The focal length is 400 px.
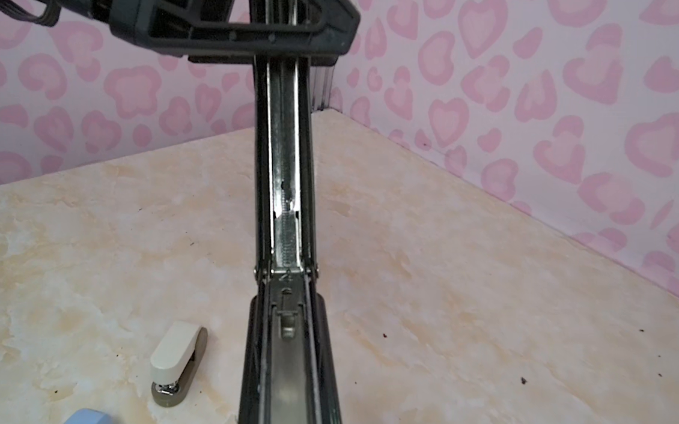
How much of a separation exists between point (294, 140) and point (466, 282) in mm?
352

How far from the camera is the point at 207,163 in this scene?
59.7 cm

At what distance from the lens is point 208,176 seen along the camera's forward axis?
568 mm

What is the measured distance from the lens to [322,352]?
11.6 cm

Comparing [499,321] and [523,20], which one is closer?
[499,321]

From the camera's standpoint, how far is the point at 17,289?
35.1 cm

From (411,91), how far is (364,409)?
55.8 centimetres

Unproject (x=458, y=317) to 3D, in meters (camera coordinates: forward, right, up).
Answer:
(0.419, 0.118, -0.102)

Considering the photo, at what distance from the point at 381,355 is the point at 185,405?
0.17 metres

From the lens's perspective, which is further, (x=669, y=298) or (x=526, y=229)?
(x=526, y=229)

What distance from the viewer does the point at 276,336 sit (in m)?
0.12

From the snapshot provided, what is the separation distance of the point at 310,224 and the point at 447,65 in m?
0.60

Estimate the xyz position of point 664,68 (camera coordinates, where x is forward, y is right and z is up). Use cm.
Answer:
(51.2, 34.7, 14.1)

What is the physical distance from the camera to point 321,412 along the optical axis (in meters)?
0.10

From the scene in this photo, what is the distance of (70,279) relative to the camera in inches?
14.64

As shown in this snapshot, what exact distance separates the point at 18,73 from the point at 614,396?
76.9 cm

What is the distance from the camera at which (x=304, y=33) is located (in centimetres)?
16.7

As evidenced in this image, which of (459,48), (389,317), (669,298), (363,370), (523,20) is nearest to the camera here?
(363,370)

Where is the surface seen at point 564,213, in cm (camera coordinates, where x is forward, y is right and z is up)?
(61.0, 30.7, -0.7)

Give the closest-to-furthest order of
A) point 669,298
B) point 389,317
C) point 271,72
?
point 271,72 < point 389,317 < point 669,298

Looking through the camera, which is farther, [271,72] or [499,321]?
[499,321]

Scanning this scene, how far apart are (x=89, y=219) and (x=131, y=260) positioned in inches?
3.80

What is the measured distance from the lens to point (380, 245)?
49.7cm
